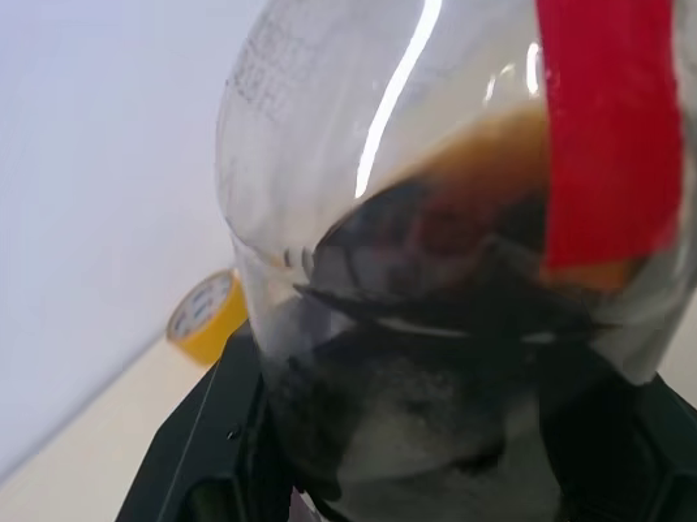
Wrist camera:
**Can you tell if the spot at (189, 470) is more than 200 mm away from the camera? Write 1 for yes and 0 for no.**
0

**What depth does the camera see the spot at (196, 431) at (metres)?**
About 0.067 m

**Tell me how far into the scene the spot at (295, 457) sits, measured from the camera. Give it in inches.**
About 2.7 in

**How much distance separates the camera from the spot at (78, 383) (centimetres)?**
About 57.7 cm

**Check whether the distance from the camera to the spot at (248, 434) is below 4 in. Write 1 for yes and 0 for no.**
1

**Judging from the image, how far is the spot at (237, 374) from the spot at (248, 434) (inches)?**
About 0.4 in

